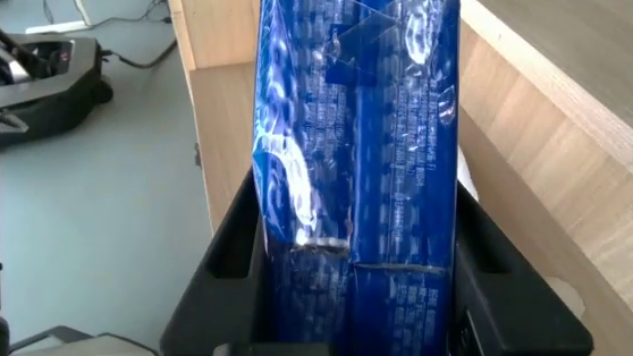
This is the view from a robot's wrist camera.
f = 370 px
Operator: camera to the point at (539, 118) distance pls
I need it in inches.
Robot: Approx. 21.7in.
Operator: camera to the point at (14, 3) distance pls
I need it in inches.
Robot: Approx. 90.4in.
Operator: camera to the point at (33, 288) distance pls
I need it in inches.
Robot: Approx. 47.5in.
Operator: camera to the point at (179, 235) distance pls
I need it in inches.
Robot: Approx. 53.1in.
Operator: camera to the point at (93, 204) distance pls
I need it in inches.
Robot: Approx. 56.4in.
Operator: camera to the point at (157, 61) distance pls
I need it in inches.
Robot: Approx. 80.9in.
